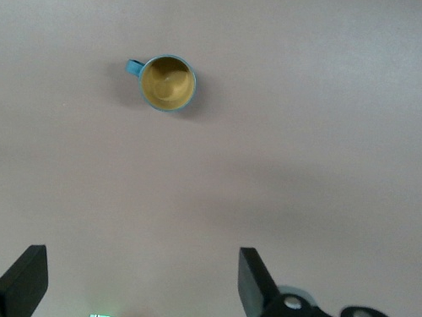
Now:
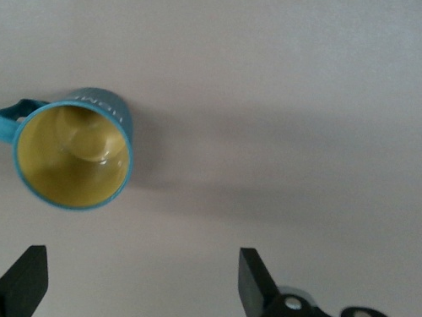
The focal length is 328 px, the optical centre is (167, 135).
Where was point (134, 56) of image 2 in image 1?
[195, 41]
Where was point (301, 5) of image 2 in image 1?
[290, 20]
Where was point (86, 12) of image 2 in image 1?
[172, 16]
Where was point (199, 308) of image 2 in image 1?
[218, 204]
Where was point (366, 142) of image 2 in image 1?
[326, 103]
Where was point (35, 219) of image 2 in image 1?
[126, 133]
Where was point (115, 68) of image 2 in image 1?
[184, 48]
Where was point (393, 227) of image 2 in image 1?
[343, 160]
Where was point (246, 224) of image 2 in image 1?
[251, 149]
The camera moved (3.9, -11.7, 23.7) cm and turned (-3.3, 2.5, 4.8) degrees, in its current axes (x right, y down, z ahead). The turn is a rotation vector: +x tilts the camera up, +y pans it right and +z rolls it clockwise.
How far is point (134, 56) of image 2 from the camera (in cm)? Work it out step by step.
In image 1: (195, 41)
Lens distortion: small
Corrected for the turn = (195, 41) rotated by (3.3, -2.5, -4.8) degrees = (172, 19)
Disparity in x = 172 − 134 = 38 px
Pixels from centre = 172 − 167 = 5 px
Depth = (focal length × move right − pixels from centre × move ahead) ÷ disparity = (328 × 3.9 − 5 × 23.7) ÷ 38 = (1279.2 − 118.5) ÷ 38 = 1160.7 ÷ 38 = 30.5 cm
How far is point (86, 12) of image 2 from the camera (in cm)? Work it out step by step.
In image 1: (172, 16)
Lens distortion: small
Corrected for the turn = (172, 16) rotated by (3.3, -2.5, -4.8) degrees = (147, -5)
Disparity in x = 147 − 86 = 61 px
Pixels from centre = 147 − 167 = -20 px
Depth = (focal length × move right − pixels from centre × move ahead) ÷ disparity = (328 × 3.9 − (-20) × 23.7) ÷ 61 = (1279.2 − (-474)) ÷ 61 = 1753.2 ÷ 61 = 28.7 cm
